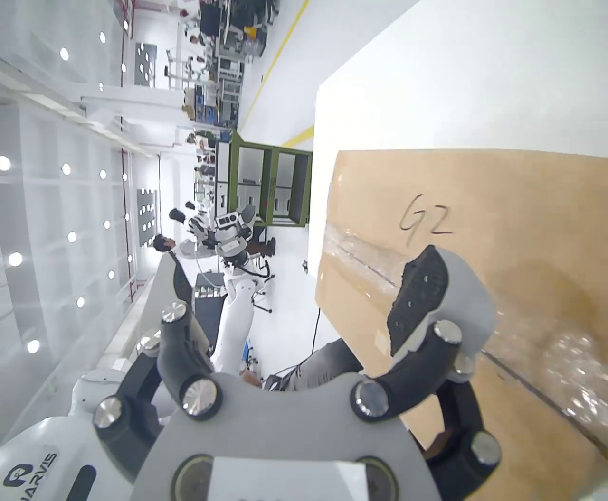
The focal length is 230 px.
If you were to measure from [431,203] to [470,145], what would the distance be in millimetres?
194

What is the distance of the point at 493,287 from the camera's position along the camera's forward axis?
133mm

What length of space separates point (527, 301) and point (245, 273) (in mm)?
538

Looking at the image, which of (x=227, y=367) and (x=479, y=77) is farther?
(x=227, y=367)

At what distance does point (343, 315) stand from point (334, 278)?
0.051 metres

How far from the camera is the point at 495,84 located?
0.245 m

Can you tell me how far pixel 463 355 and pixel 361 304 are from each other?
207 millimetres

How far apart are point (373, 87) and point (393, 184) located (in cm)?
37.7

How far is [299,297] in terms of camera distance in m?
2.601

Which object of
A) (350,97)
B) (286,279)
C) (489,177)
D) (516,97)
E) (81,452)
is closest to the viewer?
(489,177)

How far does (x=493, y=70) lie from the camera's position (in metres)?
0.245

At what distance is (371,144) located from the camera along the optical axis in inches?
18.38

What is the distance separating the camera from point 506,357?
0.127m

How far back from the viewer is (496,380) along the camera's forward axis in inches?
5.21

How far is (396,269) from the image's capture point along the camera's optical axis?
21.0 cm

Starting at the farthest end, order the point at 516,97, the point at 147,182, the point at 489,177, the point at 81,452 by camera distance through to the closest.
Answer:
the point at 147,182 > the point at 81,452 > the point at 516,97 > the point at 489,177

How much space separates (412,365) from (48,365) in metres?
7.095

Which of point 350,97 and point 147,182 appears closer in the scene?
point 350,97

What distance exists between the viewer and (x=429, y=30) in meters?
0.319

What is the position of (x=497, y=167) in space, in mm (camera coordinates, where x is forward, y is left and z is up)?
(128, -123, 46)

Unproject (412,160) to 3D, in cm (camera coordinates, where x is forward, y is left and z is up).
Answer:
(18.6, -9.9, 7.1)

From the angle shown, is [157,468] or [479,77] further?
[479,77]

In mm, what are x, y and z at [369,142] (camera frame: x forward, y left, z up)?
(472, -159, 217)
